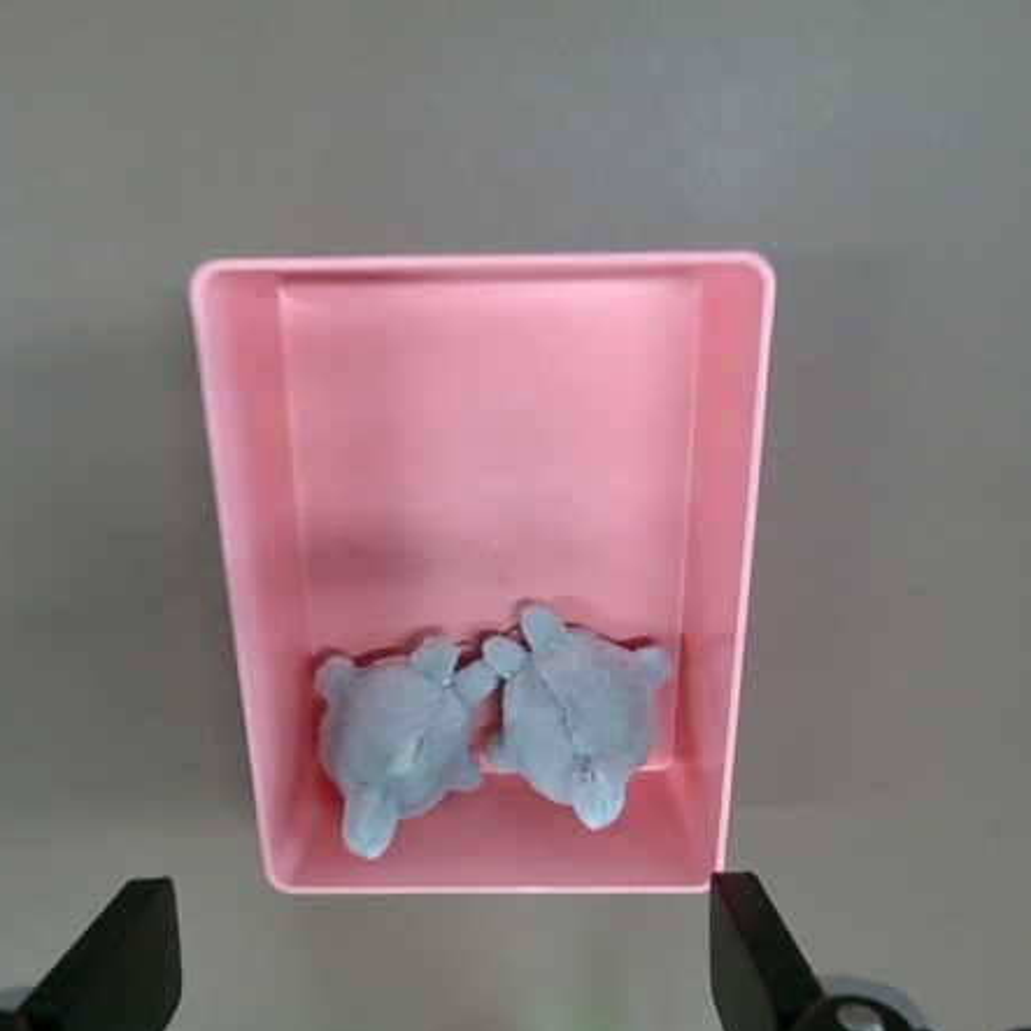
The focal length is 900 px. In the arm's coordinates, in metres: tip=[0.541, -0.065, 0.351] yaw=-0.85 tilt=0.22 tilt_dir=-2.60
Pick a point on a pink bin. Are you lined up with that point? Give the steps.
Pink bin: at (454, 441)
Spot straight below the gripper: (501, 459)
Gap right in the image ≈ -0.025 m
Gap up in the image ≈ 0.010 m
Image right, in the arm's axes = (cos(yaw), sin(yaw)) = (cos(-0.85), sin(-0.85)) = (0.660, -0.751)
Image up, in the arm's axes = (-sin(yaw), cos(yaw)) = (0.751, 0.660)
Move = gap right · image right + gap up · image up = -0.025 · (0.660, -0.751) + 0.010 · (0.751, 0.660) = (-0.009, 0.025) m
Target = tip + move = (0.541, -0.065) + (-0.009, 0.025) = (0.532, -0.040) m
Length of the move = √((-0.009)² + 0.025²) = 0.027 m
Lined up (within 0.02 m)? 0.027 ≥ 0.02, so no
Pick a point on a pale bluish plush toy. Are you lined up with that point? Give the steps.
Pale bluish plush toy: at (578, 697)
Spot straight below the gripper: (501, 459)
Gap right in the image ≈ 0.042 m
Gap up in the image ≈ -0.116 m
Image right, in the arm's axes = (cos(yaw), sin(yaw)) = (cos(-0.85), sin(-0.85)) = (0.660, -0.751)
Image up, in the arm's axes = (-sin(yaw), cos(yaw)) = (0.751, 0.660)
Move = gap right · image right + gap up · image up = 0.042 · (0.660, -0.751) + (-0.116) · (0.751, 0.660) = (-0.059, -0.108) m
Target = tip + move = (0.541, -0.065) + (-0.059, -0.108) = (0.482, -0.173) m
Length of the move = √((-0.059)² + (-0.108)²) = 0.123 m
Lined up (within 0.02 m)? 0.123 ≥ 0.02, so no
